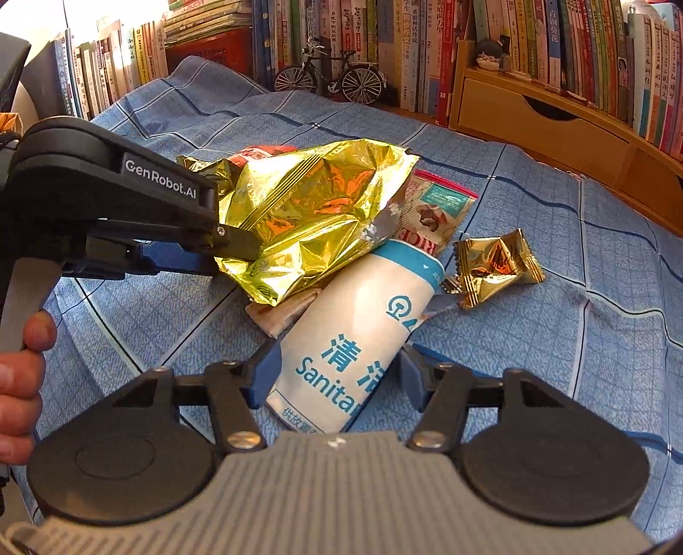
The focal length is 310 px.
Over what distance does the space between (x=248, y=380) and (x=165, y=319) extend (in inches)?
5.24

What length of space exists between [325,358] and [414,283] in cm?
5.8

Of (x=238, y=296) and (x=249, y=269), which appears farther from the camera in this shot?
(x=238, y=296)

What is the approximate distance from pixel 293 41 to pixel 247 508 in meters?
0.57

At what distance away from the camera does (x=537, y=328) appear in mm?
170

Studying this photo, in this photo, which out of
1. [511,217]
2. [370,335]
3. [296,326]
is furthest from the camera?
[511,217]

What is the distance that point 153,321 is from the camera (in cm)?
18.5

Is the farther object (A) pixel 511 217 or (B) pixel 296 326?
(A) pixel 511 217

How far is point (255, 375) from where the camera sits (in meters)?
0.09

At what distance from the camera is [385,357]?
140mm

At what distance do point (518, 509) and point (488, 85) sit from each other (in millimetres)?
424

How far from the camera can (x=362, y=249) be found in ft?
0.57

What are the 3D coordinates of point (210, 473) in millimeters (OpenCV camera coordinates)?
(-23, 36, 45)

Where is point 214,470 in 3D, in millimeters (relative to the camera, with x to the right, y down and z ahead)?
(-22, 36, 47)

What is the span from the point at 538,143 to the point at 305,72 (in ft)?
1.19

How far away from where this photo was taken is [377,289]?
0.16m

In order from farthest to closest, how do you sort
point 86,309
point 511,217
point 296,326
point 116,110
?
point 116,110
point 511,217
point 86,309
point 296,326

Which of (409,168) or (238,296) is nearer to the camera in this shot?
(409,168)

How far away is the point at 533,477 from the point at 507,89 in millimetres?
415

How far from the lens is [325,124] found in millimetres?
373

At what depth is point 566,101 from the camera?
277 millimetres

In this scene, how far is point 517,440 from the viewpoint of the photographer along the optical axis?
0.05 meters

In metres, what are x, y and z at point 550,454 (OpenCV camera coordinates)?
(0.041, 0.035, 0.043)
